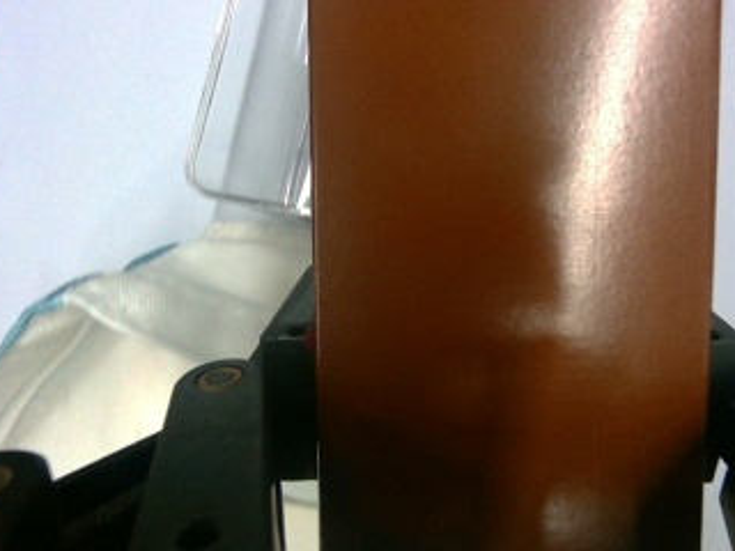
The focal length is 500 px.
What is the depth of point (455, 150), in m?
0.07
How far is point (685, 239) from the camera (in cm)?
6.8
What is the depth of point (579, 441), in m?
0.07
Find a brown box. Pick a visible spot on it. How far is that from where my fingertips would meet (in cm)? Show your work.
Where the fingertips would meet: pixel (476, 308), depth ≈ 11.4 cm
Brown box: pixel (511, 230), depth ≈ 6.8 cm
Forward = object depth − fingertip depth = 6.8 − 11.4 = -4.6 cm
Right of the fingertips ≈ 0.1 cm
Down from the fingertips ≈ -1.4 cm
Straight-line distance = √(forward² + right² + down²) = √((-4.6)² + 0.1² + (-1.4)²) = 4.8 cm
